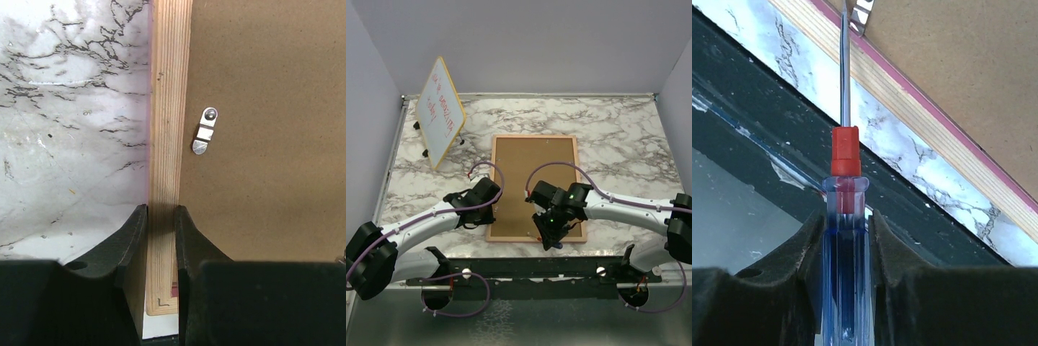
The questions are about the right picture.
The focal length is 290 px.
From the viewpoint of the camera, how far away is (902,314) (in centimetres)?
3.1

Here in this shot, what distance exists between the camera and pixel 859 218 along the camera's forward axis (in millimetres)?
127

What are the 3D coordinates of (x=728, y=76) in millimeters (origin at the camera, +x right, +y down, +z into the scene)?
(-96, -68, 203)

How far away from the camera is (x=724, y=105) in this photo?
0.222m

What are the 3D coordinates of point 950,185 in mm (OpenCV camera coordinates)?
(61, 9, 206)

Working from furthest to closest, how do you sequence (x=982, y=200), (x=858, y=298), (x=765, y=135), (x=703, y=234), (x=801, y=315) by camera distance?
1. (x=703, y=234)
2. (x=765, y=135)
3. (x=982, y=200)
4. (x=858, y=298)
5. (x=801, y=315)

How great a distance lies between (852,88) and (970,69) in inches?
2.78

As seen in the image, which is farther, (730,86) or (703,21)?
(730,86)

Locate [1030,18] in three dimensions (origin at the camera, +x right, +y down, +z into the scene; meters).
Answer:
(0.068, -0.063, 0.118)

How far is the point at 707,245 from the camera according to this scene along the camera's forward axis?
41.5 cm

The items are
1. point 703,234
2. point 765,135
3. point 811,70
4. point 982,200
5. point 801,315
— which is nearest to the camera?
point 801,315

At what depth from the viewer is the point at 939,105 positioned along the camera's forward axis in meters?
0.156

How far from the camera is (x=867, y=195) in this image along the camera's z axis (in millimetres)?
242

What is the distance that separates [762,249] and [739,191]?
0.107 m

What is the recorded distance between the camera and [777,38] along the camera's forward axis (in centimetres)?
17.3

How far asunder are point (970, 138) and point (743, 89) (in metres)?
0.158

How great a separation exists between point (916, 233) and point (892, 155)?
87 millimetres

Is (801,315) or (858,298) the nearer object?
(801,315)

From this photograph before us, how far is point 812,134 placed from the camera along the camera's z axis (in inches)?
8.50

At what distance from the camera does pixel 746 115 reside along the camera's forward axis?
0.223 metres

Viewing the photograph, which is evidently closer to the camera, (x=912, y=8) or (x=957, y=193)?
(x=912, y=8)

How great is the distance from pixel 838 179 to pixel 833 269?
3.9 centimetres

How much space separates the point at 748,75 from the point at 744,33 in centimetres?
2.8
